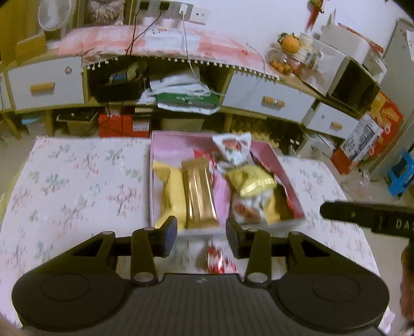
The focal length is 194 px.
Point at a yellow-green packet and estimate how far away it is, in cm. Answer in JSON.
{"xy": [252, 178], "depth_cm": 27.3}
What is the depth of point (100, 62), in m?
0.50
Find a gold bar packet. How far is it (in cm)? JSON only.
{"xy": [198, 192], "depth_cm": 25.5}
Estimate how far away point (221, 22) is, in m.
0.69
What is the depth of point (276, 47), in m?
0.78
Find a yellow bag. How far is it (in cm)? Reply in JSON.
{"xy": [169, 191], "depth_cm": 26.1}
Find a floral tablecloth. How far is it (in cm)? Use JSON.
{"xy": [78, 186], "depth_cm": 26.8}
